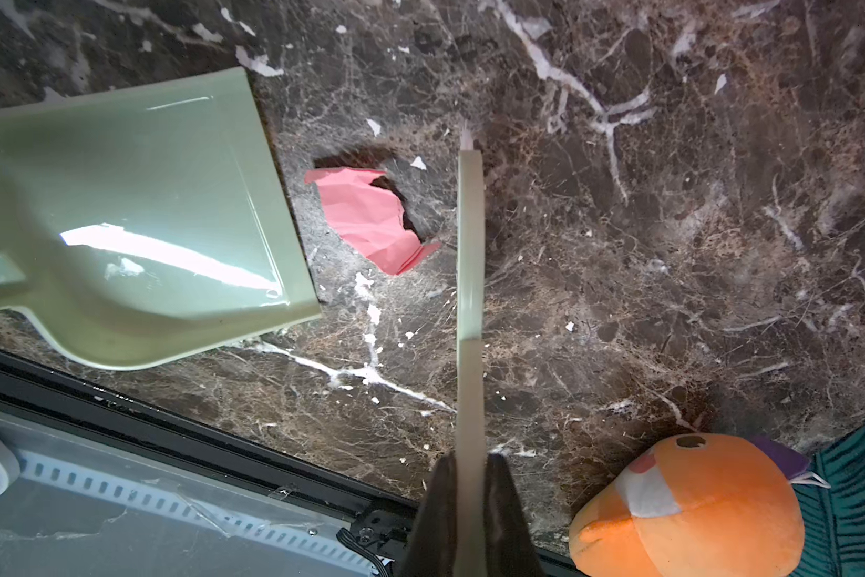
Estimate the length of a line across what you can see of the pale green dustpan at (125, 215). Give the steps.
Physical span ≈ 14.8 cm
Opposite edges: (104, 92), (152, 366)
Span in pixels = sqrt((152 - 104)^2 + (366 - 92)^2) = 278 px
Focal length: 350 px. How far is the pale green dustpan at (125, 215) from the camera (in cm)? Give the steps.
Distance from the camera = focal length * physical span / span in pixels = 350 * 14.8 / 278 = 18.6 cm
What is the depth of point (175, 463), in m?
0.295
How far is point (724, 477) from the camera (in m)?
0.250
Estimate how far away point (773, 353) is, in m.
0.281
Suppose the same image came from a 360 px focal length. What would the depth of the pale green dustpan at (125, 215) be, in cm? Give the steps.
Distance from the camera = focal length * physical span / span in pixels = 360 * 14.8 / 278 = 19.2 cm
